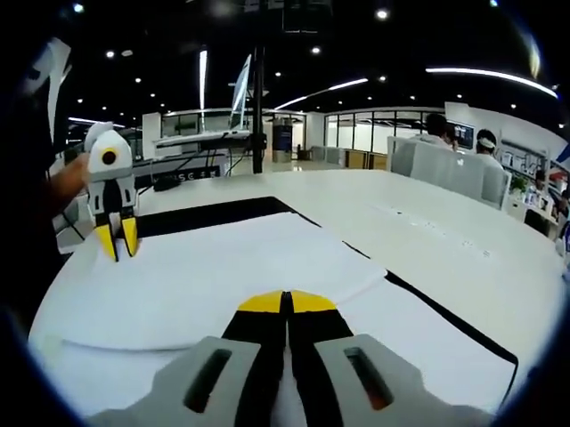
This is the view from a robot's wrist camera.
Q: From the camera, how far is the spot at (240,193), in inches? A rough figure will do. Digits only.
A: 17
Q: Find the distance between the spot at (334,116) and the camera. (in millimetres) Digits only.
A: 5229
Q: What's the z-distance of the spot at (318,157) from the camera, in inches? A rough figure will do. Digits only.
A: 219
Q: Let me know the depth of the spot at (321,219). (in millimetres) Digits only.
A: 295
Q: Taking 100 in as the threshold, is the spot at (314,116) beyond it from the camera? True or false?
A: True.
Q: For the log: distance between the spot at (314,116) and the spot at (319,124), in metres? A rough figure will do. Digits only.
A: 0.31
